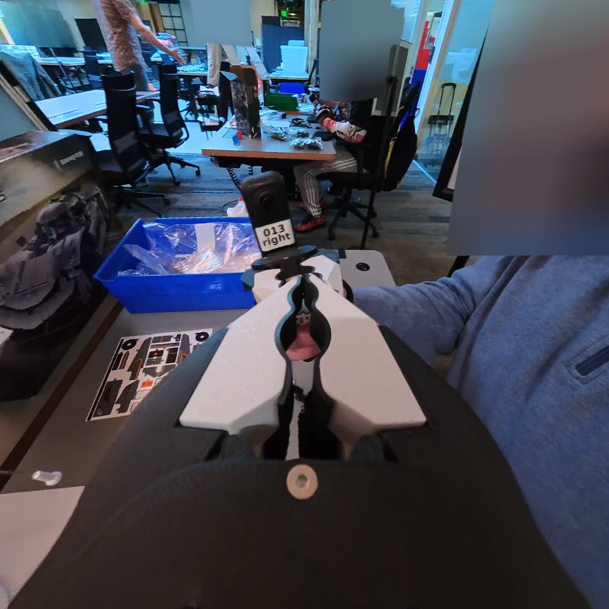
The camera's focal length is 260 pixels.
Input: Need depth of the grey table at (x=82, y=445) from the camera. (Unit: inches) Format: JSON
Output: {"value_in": 13.2}
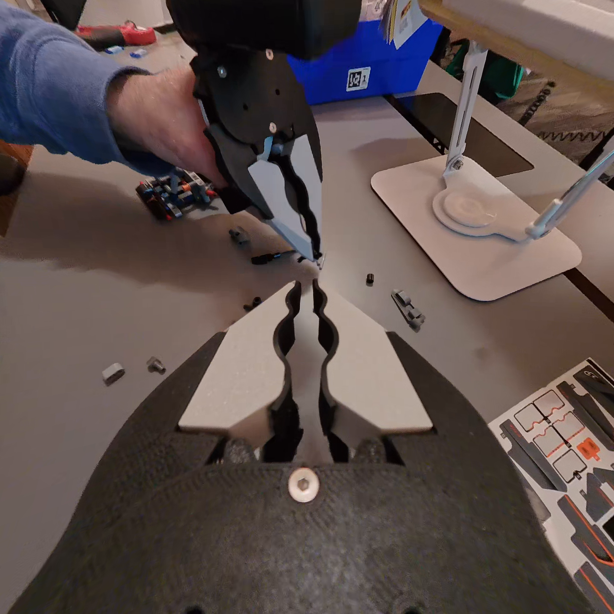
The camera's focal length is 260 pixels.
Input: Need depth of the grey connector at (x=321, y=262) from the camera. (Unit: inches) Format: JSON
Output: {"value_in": 11.1}
